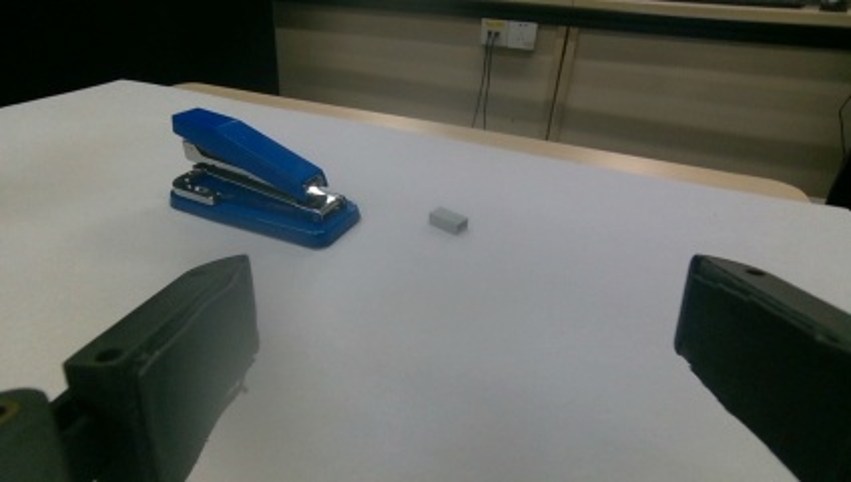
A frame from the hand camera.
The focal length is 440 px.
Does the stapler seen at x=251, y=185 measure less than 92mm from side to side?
yes

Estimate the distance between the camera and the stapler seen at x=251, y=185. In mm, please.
~284mm

